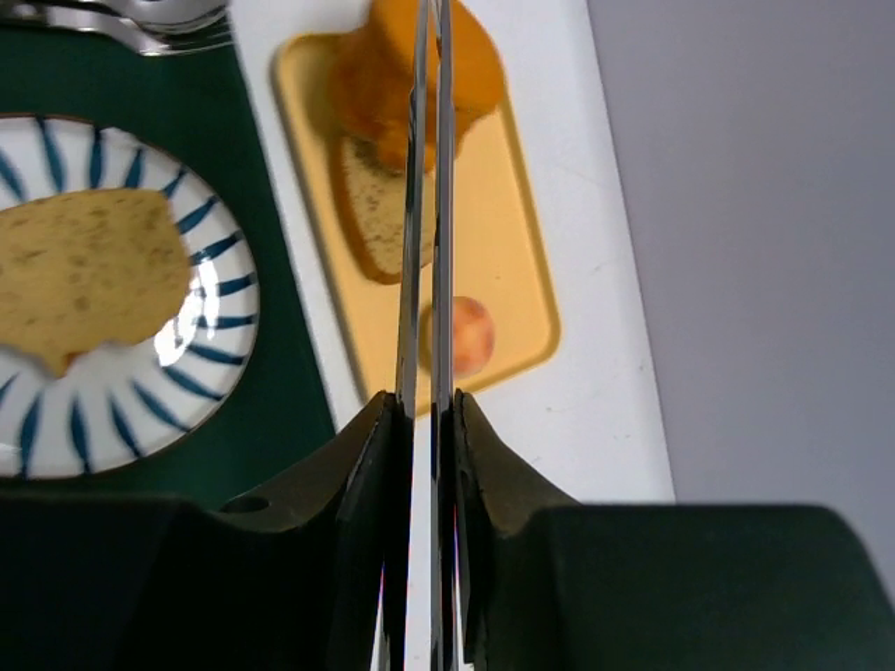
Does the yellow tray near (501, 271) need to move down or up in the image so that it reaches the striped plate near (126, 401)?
down
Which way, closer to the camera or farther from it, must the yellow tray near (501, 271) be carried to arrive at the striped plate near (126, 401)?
closer
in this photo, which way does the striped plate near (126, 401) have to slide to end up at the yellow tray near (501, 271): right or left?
right
